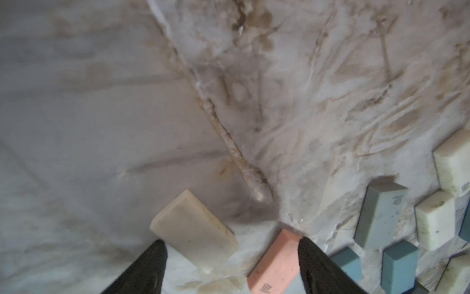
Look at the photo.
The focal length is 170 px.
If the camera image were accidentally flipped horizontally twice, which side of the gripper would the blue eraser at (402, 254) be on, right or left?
right

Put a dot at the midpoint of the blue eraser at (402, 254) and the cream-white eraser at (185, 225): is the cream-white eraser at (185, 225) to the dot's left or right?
left

